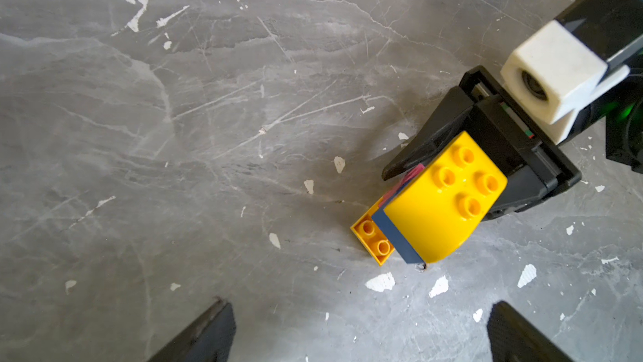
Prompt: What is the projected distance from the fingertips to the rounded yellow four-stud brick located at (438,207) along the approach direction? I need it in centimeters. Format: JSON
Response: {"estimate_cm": 4.0}

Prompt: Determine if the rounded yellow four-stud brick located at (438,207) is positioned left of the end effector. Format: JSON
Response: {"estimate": false}

